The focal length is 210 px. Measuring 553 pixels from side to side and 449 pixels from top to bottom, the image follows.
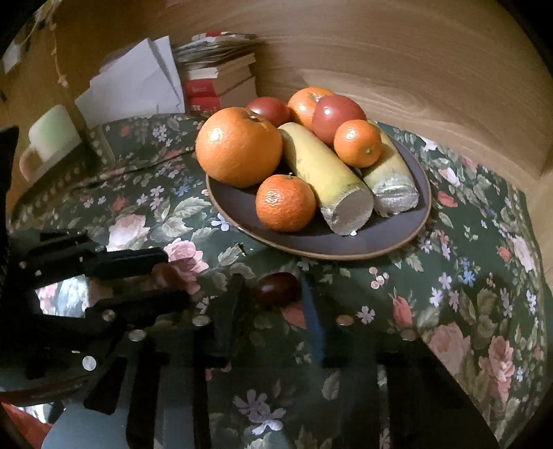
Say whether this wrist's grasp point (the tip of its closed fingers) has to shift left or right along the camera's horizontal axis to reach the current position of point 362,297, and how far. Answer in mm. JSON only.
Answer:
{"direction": "right", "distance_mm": 53}

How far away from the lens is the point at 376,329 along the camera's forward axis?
10.0cm

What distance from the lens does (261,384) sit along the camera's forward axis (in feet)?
0.287

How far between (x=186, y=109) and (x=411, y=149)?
0.319 m

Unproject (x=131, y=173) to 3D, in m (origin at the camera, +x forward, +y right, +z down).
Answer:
(0.216, -0.170, -0.069)

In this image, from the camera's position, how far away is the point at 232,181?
14.8 centimetres

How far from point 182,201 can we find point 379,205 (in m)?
0.159

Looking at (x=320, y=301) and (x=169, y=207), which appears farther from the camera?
(x=169, y=207)

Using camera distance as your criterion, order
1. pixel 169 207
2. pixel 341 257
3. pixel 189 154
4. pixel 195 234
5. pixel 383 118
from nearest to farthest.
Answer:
pixel 341 257
pixel 195 234
pixel 169 207
pixel 189 154
pixel 383 118

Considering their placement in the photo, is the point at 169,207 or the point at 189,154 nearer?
the point at 169,207

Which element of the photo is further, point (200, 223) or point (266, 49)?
point (266, 49)

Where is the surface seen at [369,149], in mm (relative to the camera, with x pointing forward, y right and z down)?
(122, 64, -52)

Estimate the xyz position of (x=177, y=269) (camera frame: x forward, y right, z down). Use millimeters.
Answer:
(136, -64, 28)

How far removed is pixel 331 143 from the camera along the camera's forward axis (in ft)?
0.501

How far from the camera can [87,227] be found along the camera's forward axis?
0.508ft

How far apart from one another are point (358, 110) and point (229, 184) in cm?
11.7

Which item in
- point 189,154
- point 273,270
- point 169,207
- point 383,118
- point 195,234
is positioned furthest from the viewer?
point 383,118

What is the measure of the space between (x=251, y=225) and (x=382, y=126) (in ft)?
0.782

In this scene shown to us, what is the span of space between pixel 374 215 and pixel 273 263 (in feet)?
0.270

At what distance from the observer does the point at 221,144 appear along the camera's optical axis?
131 mm

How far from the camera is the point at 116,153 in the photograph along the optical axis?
0.255m

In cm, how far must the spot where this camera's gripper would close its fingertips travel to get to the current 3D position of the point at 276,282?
1.7

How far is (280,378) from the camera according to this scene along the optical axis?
0.293ft

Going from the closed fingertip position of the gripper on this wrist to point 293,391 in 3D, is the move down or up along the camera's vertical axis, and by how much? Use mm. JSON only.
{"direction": "down", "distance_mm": 45}

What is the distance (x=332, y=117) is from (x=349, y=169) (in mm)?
44

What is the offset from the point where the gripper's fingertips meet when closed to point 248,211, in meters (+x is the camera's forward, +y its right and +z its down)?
(0.020, -0.017, -0.049)

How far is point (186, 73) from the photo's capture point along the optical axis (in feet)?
0.742
